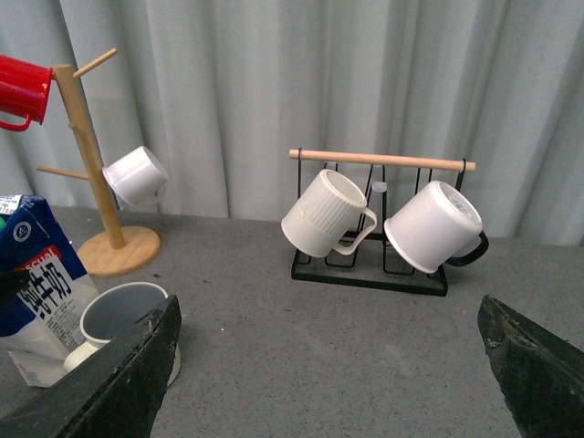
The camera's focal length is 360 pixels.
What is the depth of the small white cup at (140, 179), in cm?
50.7
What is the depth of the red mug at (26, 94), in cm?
41.3
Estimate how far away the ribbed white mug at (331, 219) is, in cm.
48.4
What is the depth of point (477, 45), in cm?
50.9
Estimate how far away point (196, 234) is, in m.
0.652
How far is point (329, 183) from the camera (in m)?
0.458
